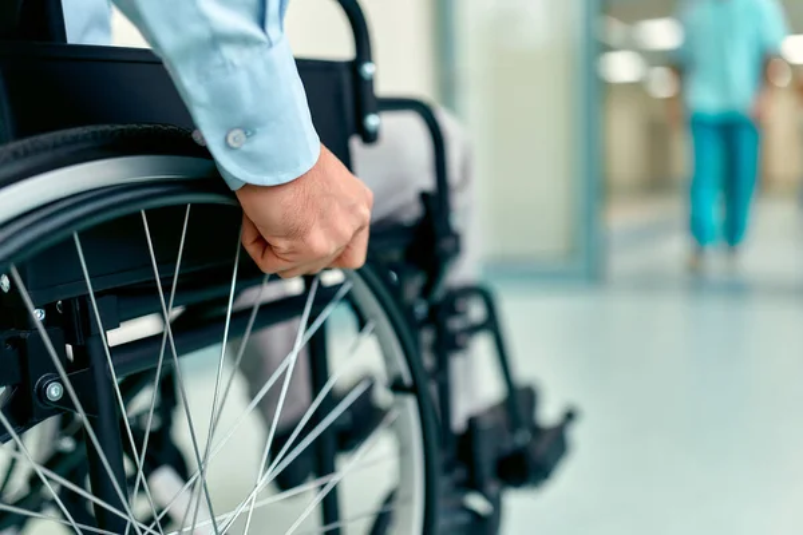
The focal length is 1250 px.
The scene depth at the shirt cuff at pixel (254, 117) is 86.5 cm.
Comparing how far the wheelchair armrest at pixel (435, 205) and the surface at (257, 117) are from the camera, the farther is the wheelchair armrest at pixel (435, 205).
The segment joining the shirt cuff at pixel (254, 117) and the surface at (257, 117) has a length of 0.2 cm.
The camera is separated from the spoke at pixel (162, 352) by 93.0 cm.
The z-distance from the camera to the grey trousers at pixel (391, 203) is 130.0 cm.
The distance between the lens and the surface at (307, 234) is 90.3 cm.
In the depth comparison of the surface at (155, 179) and the surface at (783, 420), the closer one is the surface at (155, 179).
